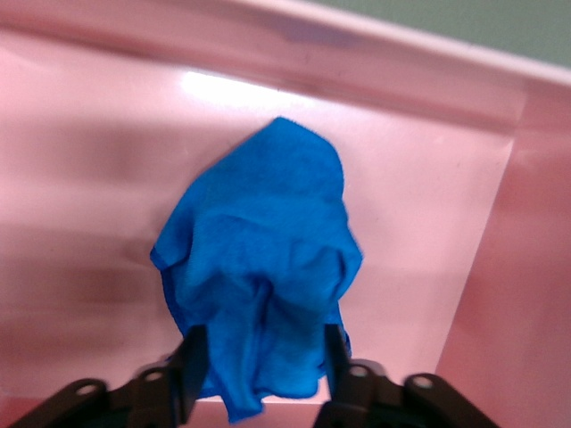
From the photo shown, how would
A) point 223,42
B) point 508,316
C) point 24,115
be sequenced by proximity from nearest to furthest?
point 223,42 → point 24,115 → point 508,316

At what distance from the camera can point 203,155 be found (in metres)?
0.193

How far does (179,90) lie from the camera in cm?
18.1

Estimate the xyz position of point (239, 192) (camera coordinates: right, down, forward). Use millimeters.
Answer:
(-24, -12, 174)

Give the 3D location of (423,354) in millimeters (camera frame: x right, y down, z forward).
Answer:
(102, 105, 259)

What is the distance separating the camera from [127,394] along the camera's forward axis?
0.361ft

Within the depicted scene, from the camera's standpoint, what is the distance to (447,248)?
0.235 m

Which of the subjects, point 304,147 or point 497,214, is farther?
point 497,214

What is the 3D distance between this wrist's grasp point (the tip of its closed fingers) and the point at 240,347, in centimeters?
4.3

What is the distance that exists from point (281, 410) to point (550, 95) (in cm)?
24.5

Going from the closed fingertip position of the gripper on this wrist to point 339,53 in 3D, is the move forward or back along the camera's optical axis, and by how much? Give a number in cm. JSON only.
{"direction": "back", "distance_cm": 3.4}

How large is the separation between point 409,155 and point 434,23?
0.242 feet

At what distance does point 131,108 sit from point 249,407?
179 mm

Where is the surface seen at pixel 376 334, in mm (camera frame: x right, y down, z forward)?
(63, 86, 246)

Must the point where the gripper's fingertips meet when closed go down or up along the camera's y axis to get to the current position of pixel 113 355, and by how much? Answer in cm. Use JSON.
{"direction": "down", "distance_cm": 3.0}

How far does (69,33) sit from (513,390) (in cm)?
30.9

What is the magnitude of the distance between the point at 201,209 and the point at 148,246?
4.9 cm

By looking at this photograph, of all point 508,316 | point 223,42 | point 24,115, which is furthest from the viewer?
point 508,316

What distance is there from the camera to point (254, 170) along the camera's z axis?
177 mm

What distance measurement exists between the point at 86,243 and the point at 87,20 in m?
0.116

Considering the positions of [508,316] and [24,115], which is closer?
[24,115]

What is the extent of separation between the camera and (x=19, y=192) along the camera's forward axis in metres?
0.183

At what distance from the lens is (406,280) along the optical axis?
23.7cm

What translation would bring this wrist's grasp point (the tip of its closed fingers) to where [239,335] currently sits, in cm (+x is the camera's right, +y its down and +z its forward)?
(-1.7, 1.0, 3.6)

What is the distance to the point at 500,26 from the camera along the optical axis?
0.647ft

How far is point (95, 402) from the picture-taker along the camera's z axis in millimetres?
102
